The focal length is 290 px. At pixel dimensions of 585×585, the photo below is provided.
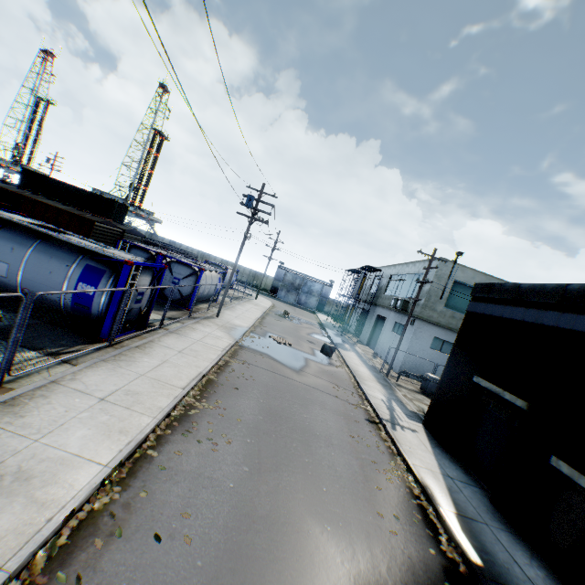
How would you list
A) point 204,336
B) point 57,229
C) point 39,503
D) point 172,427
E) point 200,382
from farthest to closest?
point 204,336 → point 57,229 → point 200,382 → point 172,427 → point 39,503

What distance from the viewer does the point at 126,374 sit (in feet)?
28.8

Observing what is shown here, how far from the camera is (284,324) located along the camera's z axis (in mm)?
29875

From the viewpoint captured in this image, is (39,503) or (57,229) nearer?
(39,503)

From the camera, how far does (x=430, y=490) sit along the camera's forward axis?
8492 mm

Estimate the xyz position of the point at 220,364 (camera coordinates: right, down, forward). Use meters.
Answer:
(-3.14, 3.14, 12.79)

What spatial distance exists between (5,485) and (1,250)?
9.41 metres

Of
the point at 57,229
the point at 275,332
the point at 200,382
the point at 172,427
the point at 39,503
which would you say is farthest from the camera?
the point at 275,332

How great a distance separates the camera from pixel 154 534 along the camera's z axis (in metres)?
4.66

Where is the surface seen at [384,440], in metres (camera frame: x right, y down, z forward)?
(3.52, 5.66, 11.22)

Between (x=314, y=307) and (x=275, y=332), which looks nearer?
(x=275, y=332)

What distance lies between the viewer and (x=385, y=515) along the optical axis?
23.1 feet

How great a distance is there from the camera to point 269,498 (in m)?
6.28

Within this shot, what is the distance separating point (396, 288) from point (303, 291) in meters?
28.7

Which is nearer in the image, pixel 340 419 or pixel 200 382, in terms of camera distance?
pixel 200 382

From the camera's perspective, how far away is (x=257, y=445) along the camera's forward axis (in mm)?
7980

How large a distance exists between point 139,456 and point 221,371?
19.6 ft

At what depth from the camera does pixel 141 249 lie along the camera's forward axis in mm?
19656

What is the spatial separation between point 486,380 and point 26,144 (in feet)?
348

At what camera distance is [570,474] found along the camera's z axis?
718 centimetres

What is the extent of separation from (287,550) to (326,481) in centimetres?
252

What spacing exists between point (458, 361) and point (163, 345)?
41.8ft

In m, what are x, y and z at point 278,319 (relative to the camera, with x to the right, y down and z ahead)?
(-1.52, 2.89, 31.33)
